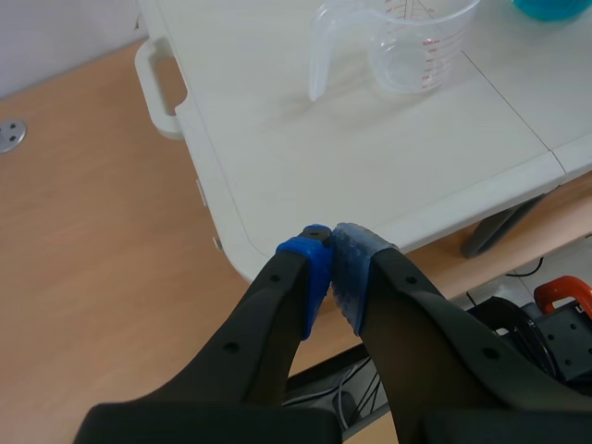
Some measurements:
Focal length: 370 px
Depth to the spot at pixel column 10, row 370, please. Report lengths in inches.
About 20.0 in.

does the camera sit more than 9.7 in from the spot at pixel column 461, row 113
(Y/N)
Y.

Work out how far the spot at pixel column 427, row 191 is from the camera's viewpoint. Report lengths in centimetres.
About 29.3 cm.

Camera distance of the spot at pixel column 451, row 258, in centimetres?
About 48.9 cm.

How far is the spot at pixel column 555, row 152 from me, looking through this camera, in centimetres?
About 29.0 cm.

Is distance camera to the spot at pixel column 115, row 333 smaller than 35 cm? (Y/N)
N.

